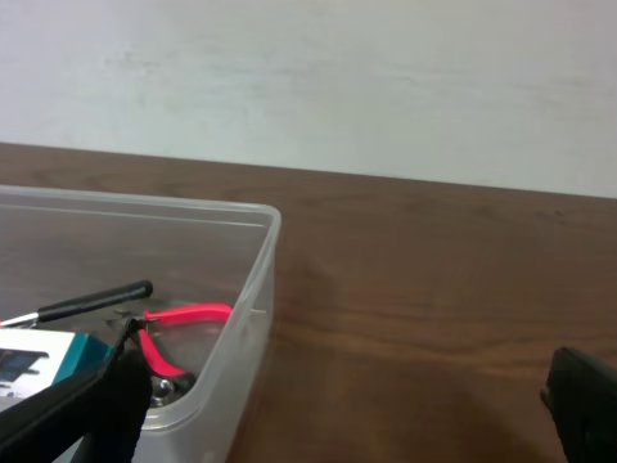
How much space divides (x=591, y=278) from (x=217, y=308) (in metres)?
0.362

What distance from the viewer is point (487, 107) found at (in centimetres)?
52.7

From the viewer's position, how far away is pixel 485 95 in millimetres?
520

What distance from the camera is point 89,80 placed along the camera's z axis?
2.097ft

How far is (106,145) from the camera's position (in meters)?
0.695

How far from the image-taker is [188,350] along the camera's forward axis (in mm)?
330

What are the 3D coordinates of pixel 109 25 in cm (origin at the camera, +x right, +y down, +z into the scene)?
(-26.9, -28.1, 58.7)

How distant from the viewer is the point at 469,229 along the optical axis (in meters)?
0.482

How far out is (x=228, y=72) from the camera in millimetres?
579

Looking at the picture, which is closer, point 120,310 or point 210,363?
point 210,363

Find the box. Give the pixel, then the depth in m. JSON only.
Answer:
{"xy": [1, 363], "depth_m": 0.266}

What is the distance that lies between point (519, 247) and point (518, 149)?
171mm

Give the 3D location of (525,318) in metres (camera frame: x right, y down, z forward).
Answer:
(0.190, 0.076, 0.349)

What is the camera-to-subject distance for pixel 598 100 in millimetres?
494

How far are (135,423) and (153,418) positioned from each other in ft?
0.341

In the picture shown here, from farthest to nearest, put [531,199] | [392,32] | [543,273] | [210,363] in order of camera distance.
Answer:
[531,199] → [392,32] → [543,273] → [210,363]

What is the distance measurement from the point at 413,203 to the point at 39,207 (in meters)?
0.401

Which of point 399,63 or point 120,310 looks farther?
point 399,63
